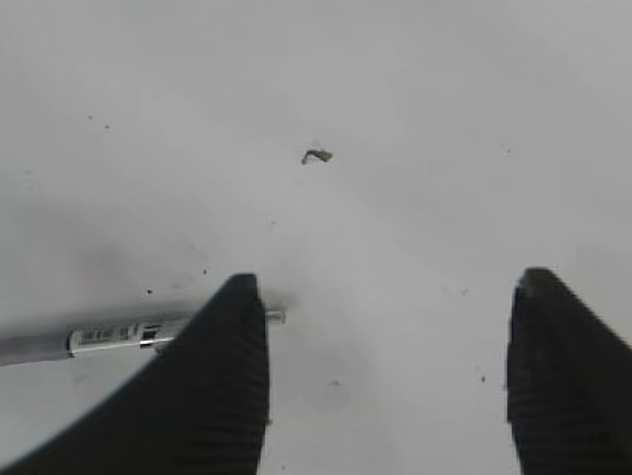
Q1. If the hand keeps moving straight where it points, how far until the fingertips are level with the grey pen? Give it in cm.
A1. 17.0 centimeters.

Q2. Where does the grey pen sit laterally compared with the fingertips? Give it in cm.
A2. Left: 9.8 centimeters.

